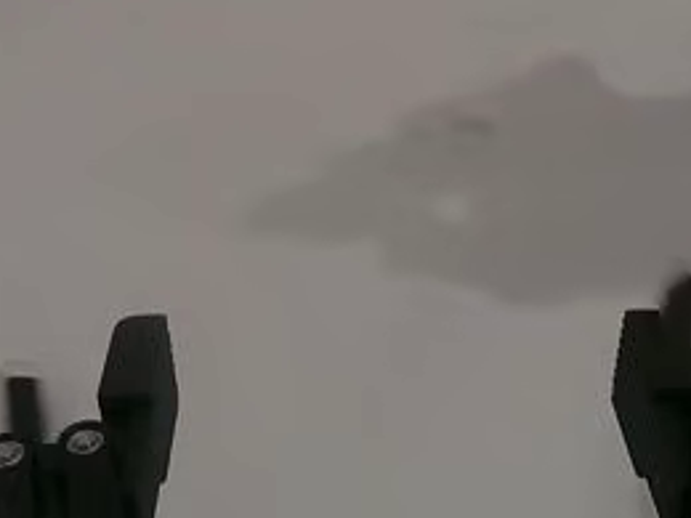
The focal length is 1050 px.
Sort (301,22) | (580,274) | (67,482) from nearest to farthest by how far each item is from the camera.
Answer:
(67,482)
(580,274)
(301,22)

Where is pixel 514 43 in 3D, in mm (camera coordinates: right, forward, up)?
(70, 433, 90)

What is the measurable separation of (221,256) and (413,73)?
11.7 centimetres

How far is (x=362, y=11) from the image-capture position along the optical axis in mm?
478

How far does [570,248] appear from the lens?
0.355 metres

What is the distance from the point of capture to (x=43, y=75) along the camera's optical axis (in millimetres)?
504

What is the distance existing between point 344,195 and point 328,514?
0.131m

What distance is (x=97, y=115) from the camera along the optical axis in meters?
0.474

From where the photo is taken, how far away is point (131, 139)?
45.5 cm

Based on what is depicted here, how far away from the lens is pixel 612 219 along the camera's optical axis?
357mm

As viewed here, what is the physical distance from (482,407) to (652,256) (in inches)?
3.04

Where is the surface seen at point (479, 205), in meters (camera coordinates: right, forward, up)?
(0.049, 0.379, 0.019)

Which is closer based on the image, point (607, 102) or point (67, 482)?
point (67, 482)

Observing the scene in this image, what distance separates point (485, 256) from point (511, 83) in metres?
0.090

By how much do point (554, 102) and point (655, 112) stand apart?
3.9cm

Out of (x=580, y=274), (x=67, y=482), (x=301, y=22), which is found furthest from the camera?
(x=301, y=22)

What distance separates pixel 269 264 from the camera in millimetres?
385

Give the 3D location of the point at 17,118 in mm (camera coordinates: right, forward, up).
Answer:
(-152, 486, 66)

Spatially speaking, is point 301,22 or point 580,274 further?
point 301,22

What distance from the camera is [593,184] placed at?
37.0 centimetres

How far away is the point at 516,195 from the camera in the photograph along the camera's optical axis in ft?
1.236

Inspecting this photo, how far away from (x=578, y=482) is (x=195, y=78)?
26.4cm

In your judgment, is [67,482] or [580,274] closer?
[67,482]
